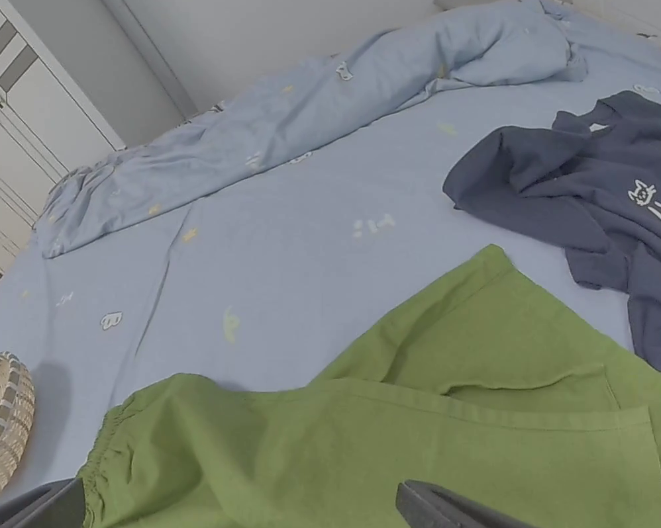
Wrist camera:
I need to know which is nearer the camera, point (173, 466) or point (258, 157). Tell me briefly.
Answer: Point (173, 466), by the look of it.
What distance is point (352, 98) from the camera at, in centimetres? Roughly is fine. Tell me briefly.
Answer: Somewhere near 58 cm.
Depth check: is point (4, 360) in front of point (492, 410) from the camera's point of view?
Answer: No.
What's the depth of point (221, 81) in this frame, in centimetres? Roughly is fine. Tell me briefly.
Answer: Estimated at 143 cm.
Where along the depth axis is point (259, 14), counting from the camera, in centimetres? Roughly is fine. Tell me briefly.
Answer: Roughly 124 cm from the viewpoint.
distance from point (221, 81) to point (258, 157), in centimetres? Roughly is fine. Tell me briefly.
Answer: roughly 110 cm
